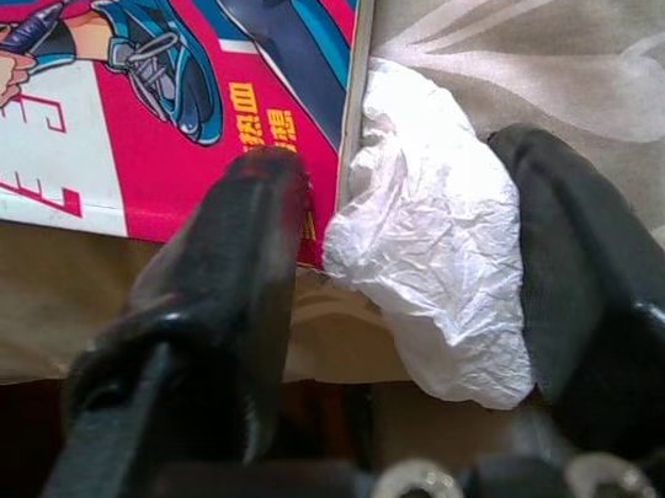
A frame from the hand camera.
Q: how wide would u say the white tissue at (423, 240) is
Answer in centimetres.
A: 3.7
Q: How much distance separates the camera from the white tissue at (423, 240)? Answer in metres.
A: 0.087
